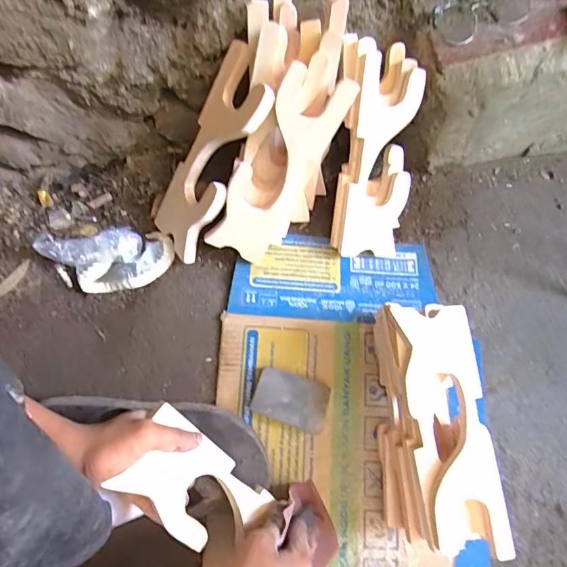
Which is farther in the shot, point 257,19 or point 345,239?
point 345,239

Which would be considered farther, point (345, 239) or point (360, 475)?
point (345, 239)

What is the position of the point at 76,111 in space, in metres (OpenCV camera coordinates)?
(-0.238, -0.197, 0.494)

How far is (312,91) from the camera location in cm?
43.4

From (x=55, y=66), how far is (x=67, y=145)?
0.099 meters

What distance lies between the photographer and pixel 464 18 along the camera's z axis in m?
0.471

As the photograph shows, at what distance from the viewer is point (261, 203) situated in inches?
19.60

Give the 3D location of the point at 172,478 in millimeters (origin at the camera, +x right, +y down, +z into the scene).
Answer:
(-94, 166, 365)

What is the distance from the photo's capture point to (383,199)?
1.727 feet

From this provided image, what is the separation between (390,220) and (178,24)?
0.317 m

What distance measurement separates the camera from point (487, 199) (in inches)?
23.28

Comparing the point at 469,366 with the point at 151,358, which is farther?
the point at 151,358

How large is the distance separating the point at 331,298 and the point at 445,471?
0.222 metres

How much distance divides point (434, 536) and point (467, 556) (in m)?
0.128

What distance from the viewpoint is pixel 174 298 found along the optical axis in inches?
20.03

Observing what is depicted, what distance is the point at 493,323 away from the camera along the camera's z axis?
539mm

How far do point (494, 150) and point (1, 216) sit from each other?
2.066 feet

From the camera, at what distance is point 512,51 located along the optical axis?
463 millimetres

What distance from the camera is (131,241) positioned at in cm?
50.3

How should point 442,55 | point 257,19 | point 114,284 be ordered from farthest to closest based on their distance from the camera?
point 114,284
point 442,55
point 257,19

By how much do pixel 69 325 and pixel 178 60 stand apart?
0.318 m

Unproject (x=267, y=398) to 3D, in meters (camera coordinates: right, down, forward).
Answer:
(-0.017, 0.124, 0.464)

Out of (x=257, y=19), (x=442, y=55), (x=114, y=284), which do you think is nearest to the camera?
(x=257, y=19)
